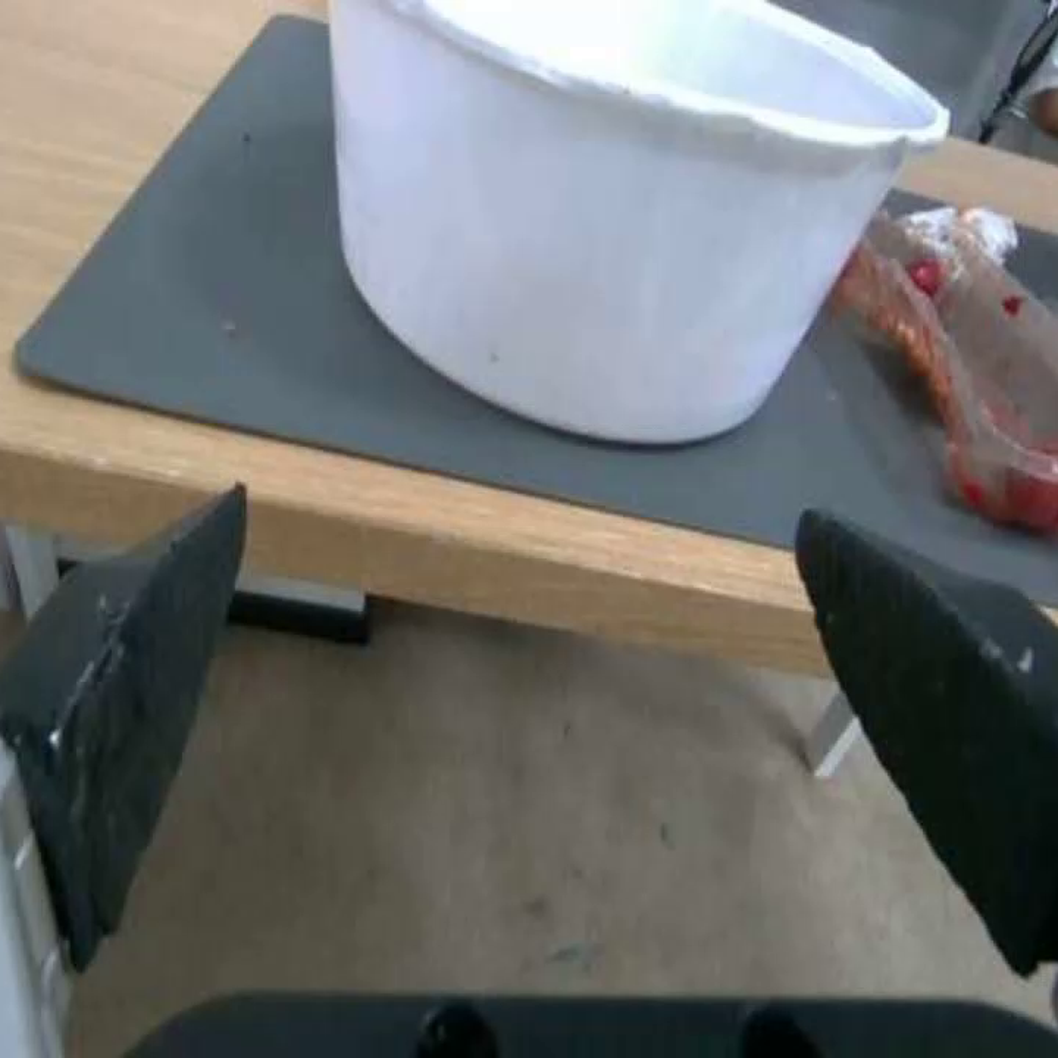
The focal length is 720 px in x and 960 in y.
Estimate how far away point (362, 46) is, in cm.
21.2
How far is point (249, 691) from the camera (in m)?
1.081
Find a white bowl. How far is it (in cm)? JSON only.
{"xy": [609, 200], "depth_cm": 19.7}
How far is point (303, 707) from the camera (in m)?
1.075
